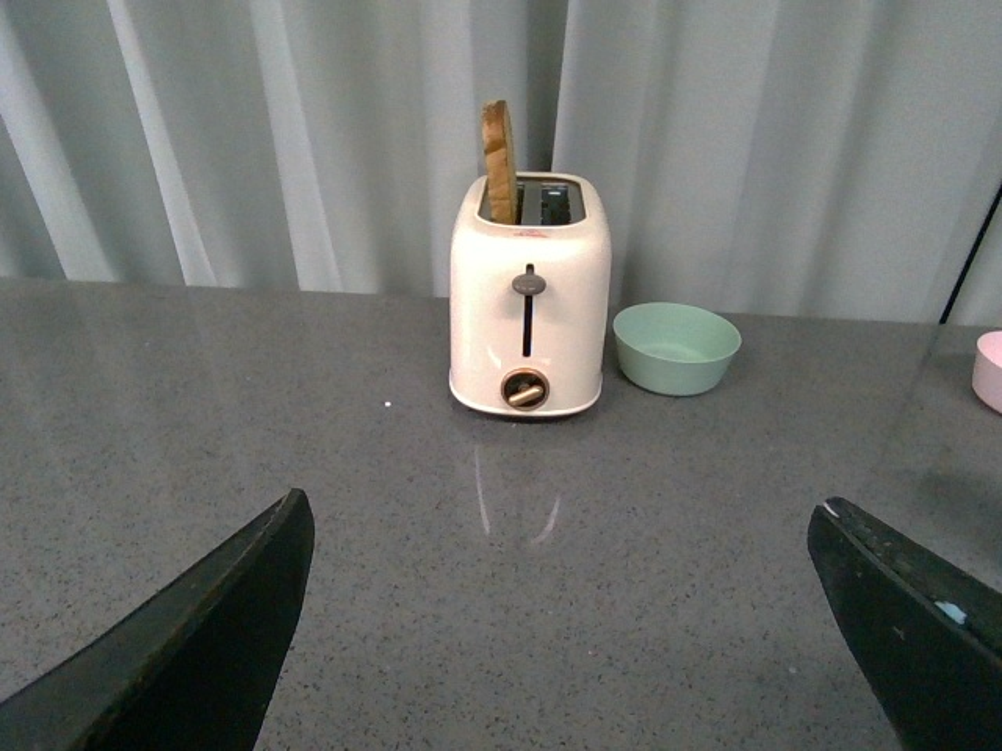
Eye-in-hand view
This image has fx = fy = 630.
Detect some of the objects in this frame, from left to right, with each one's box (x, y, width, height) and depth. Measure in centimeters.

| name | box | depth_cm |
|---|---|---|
| gray curtain | [0, 0, 1002, 321] | 65.7 |
| white toaster | [449, 172, 162, 246] | 46.4 |
| bread slice | [481, 100, 37, 124] | 49.2 |
| green bowl | [614, 302, 128, 94] | 65.3 |
| pink cup | [972, 330, 30, 83] | 57.5 |

